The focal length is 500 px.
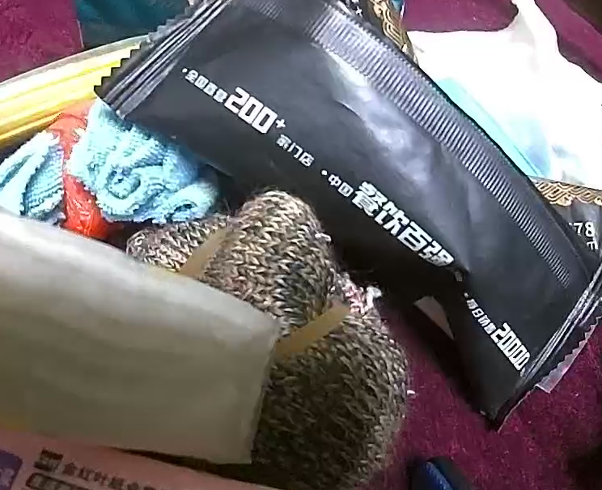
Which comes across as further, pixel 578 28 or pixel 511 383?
pixel 578 28

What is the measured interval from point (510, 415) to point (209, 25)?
124mm

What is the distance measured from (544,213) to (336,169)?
4.9 cm

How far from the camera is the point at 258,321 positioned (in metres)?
0.07

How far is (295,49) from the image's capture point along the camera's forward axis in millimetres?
94

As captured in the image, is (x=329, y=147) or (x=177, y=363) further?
(x=329, y=147)

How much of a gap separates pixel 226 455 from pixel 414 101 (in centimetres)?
7.3

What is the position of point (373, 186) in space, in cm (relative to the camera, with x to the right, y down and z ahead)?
(1.4, -1.1, 9.7)

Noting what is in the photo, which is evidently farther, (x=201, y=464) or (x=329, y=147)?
(x=329, y=147)

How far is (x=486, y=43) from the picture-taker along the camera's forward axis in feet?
0.55

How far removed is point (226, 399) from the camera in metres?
0.06

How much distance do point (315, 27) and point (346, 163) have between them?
2.8 cm

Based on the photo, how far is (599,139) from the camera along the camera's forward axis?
0.17 meters

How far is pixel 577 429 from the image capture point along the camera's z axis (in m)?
0.13

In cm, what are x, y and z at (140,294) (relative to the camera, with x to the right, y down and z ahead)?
(-2.0, 0.6, 5.9)

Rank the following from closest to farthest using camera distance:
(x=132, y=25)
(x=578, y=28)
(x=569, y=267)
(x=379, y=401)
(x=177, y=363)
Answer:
(x=177, y=363) < (x=379, y=401) < (x=569, y=267) < (x=132, y=25) < (x=578, y=28)

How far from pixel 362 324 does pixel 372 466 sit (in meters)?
0.03

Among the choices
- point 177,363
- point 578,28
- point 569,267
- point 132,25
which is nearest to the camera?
point 177,363

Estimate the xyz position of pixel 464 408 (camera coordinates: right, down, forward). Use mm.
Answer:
(46, 42, 126)

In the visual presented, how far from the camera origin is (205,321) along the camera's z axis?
6.4cm

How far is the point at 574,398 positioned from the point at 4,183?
174mm

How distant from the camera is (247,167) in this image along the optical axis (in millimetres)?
102

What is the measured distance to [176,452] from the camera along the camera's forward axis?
6.2cm
